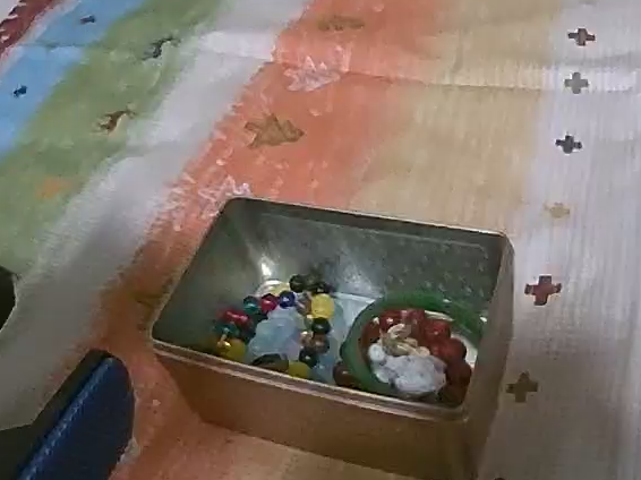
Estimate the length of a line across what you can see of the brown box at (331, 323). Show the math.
True size: about 10.8 cm
Opposite edges: (308, 449), (353, 214)
Apparent size = sqrt((353 - 308)^2 + (449 - 214)^2) = 239 px
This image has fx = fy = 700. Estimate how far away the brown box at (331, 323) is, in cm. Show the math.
Depth = focal length * true size / apparent size = 700 * 10.8 / 239 = 31.6 cm
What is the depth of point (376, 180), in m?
0.42
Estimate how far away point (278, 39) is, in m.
0.53
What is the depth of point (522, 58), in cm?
48.5
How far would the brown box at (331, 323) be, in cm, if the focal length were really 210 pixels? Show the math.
Depth = focal length * true size / apparent size = 210 * 10.8 / 239 = 9.5 cm
